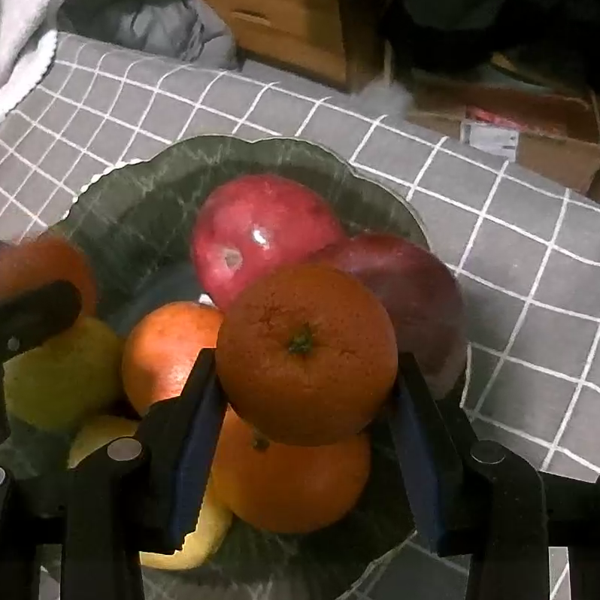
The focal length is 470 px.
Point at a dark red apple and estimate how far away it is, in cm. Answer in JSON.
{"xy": [256, 225], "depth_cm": 19.4}
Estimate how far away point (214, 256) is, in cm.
20.2
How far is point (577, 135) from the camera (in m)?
0.533
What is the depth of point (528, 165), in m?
0.541
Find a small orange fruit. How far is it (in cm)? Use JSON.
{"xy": [164, 343], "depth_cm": 19.0}
